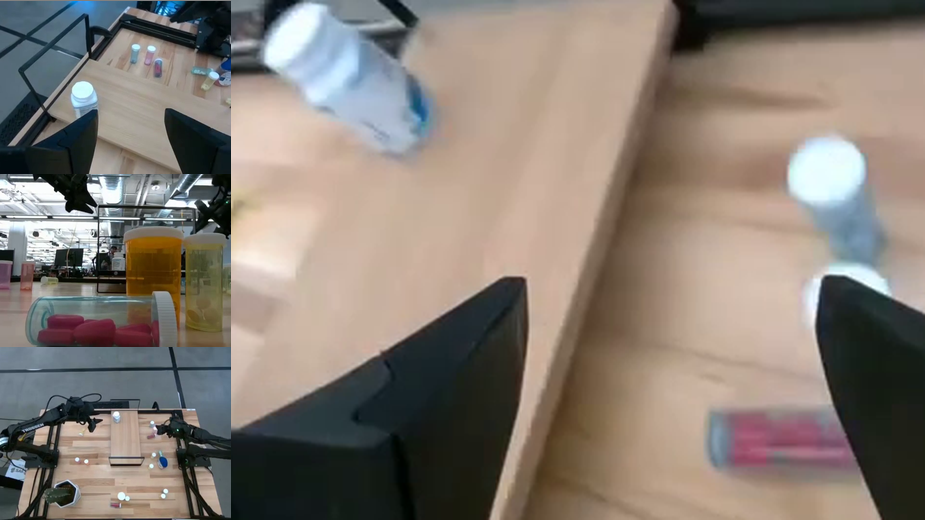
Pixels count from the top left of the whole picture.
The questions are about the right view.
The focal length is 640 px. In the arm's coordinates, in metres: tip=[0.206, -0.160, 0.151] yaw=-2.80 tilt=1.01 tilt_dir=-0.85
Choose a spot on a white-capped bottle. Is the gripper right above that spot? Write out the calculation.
White-capped bottle: pixel (833, 192)
Spot straight below the gripper: (882, 448)
Error right in the picture ~ 0.010 m, ignoring height (the point only appears left of the landing spot because of the viewpoint)
Error up in the picture ~ 0.074 m
Picture right, in the arm's axes = (cos(yaw), sin(yaw)) = (cos(-2.80), sin(-2.80)) = (-0.942, -0.335)
Picture up, in the arm's axes = (-sin(yaw), cos(yaw)) = (0.335, -0.942)
Move = error right * picture right + error up * picture up = 0.010 * (-0.942, -0.335) + 0.074 * (0.335, -0.942) = (0.015, -0.073) m
New position = tip + move = (0.206, -0.160) + (0.015, -0.073) = (0.221, -0.233) m
Distance to move = sqrt(0.015**2 + (-0.073)**2) = 0.075 m
Lined up (within 0.02 m)? 0.075 >= 0.02, so no
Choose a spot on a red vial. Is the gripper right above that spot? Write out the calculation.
Red vial: pixel (787, 440)
Spot straight below the gripper: (882, 448)
Error right in the picture ~ -0.030 m
Error up in the picture ~ 0.003 m
Picture right, in the arm's axes = (cos(yaw), sin(yaw)) = (cos(-2.80), sin(-2.80)) = (-0.942, -0.335)
Picture up, in the arm's axes = (-sin(yaw), cos(yaw)) = (0.335, -0.942)
Move = error right * picture right + error up * picture up = -0.030 * (-0.942, -0.335) + 0.003 * (0.335, -0.942) = (0.029, 0.007) m
New position = tip + move = (0.206, -0.160) + (0.029, 0.007) = (0.235, -0.153) m
Distance to move = sqrt(0.029**2 + 0.007**2) = 0.030 m
Lined up (within 0.02 m)? 0.030 >= 0.02, so no
